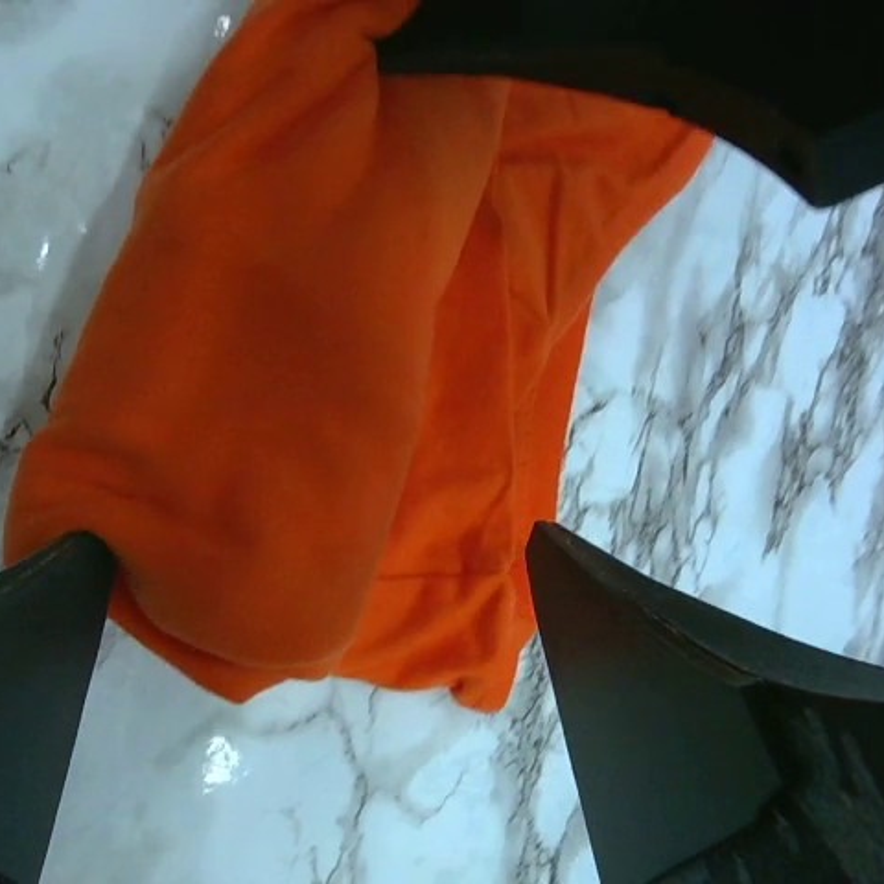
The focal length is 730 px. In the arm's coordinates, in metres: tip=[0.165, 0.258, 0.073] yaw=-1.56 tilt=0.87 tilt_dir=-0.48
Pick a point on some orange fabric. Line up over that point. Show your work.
Orange fabric: at (308, 424)
Spot straight below the gripper: (318, 541)
Offset right in the image: about 0.000 m
Offset up in the image: about 0.024 m
Image right, in the arm's axes = (cos(yaw), sin(yaw)) = (cos(-1.56), sin(-1.56)) = (0.011, -1.000)
Image up, in the arm's axes = (-sin(yaw), cos(yaw)) = (1.000, 0.011)
Move = offset right * image right + offset up * image up = 0.000 * (0.011, -1.000) + 0.024 * (1.000, 0.011) = (0.024, 0.000) m
Target = tip + move = (0.165, 0.258) + (0.024, 0.000) = (0.189, 0.258) m
Length of the move = sqrt(0.024^2 + 0.000^2) = 0.024 m
Lined up to begin with (within 0.02 m)? 0.024 >= 0.02, so no
